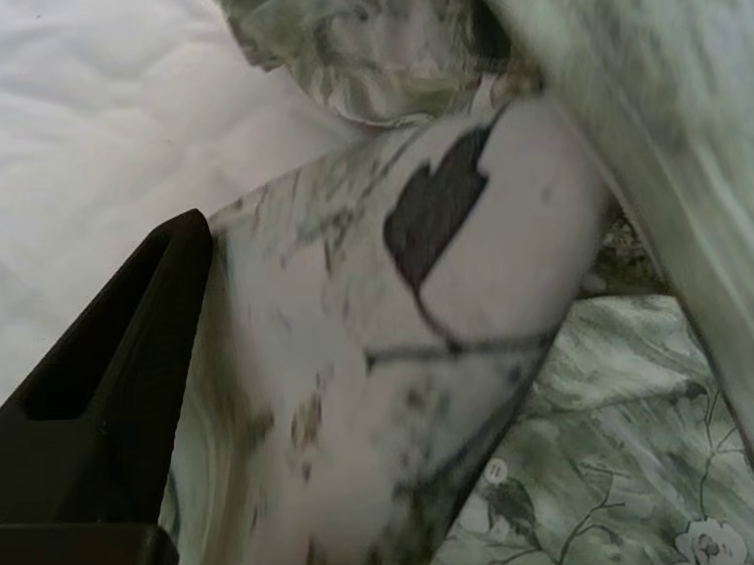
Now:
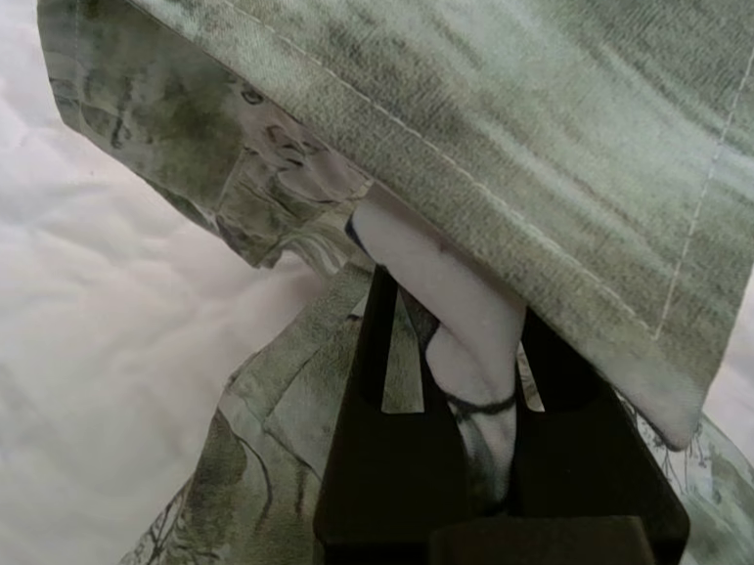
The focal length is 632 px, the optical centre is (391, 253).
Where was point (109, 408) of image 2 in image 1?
[101, 271]
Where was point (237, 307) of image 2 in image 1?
[226, 149]
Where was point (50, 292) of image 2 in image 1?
[18, 156]
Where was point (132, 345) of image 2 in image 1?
[117, 203]
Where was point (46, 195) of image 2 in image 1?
out of view
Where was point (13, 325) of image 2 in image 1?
out of view
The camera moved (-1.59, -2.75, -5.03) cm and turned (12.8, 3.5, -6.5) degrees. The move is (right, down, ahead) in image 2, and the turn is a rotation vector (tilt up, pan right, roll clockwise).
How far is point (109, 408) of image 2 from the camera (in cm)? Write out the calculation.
Match in image 1: (101, 271)
Lens distortion: small
Without the rotation = (101, 271) rotated by (-12.8, -3.5, 6.5) degrees = (36, 380)
Disparity in x = 36 - 109 = -73 px
Pixels from centre = 36 - 391 = -355 px
Depth = (focal length × move right - pixels from centre × move ahead) / disparity = (632 × (-1.59) - (-355) × (-5.03)) / (-73) = (-1004.88 - 1785.65) / (-73) = -2790.53 / (-73) = 38.2 cm
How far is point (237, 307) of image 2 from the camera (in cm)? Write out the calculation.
Match in image 1: (226, 149)
Lens distortion: small
Without the rotation = (226, 149) rotated by (-12.8, -3.5, 6.5) degrees = (192, 270)
Disparity in x = 192 - 237 = -45 px
Pixels from centre = 192 - 391 = -199 px
Depth = (focal length × move right - pixels from centre × move ahead) / disparity = (632 × (-1.59) - (-199) × (-5.03)) / (-45) = (-1004.88 - 1000.97) / (-45) = -2005.85 / (-45) = 44.6 cm
